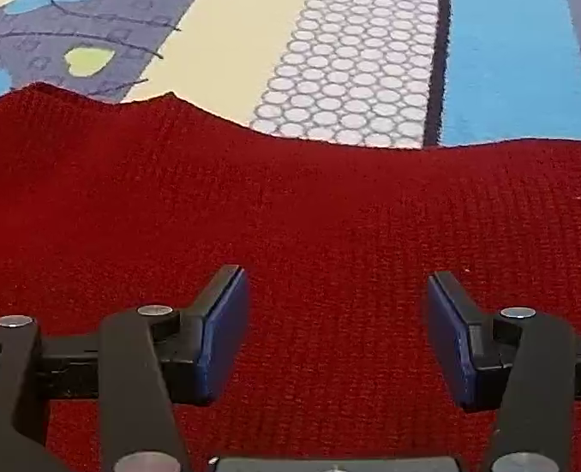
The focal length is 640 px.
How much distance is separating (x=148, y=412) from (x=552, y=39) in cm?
44.4

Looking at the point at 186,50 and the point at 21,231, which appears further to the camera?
the point at 186,50

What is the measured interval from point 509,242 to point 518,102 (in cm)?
17.4

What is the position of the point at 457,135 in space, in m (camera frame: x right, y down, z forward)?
(0.098, -0.058, 0.366)

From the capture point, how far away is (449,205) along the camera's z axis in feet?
0.861

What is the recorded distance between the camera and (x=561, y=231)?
0.238 m

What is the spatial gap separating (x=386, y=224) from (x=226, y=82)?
0.200m

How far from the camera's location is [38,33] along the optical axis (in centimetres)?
48.4

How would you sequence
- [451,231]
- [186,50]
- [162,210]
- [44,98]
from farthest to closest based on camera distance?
[186,50] → [44,98] → [162,210] → [451,231]

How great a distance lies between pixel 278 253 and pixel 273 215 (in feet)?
0.080

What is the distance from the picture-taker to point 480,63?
41.4 cm

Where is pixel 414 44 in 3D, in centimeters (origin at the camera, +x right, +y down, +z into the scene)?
(8.7, -13.5, 43.4)

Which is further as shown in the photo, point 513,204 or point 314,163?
point 314,163

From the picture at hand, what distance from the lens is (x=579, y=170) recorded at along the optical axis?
253 millimetres

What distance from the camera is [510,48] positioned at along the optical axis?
1.390 feet

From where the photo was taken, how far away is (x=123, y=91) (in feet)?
1.384

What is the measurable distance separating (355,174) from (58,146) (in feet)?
0.537

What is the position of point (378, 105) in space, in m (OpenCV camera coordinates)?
(0.054, -0.080, 0.390)

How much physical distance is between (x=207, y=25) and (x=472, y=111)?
21.5cm

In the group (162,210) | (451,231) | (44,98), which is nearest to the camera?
(451,231)

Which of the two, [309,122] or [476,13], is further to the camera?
[476,13]

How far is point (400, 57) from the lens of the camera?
1.392ft

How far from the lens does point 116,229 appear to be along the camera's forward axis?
0.959 ft
